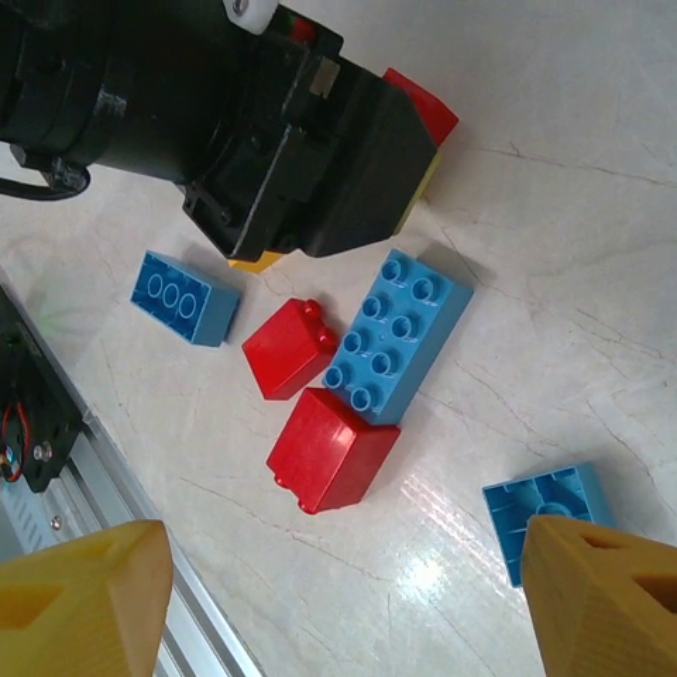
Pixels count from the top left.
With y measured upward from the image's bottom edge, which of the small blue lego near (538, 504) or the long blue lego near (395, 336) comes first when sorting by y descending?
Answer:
the long blue lego
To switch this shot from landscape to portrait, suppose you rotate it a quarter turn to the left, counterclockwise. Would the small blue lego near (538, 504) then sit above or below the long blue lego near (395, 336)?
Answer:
above
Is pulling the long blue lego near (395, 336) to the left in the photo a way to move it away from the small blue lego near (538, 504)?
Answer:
yes
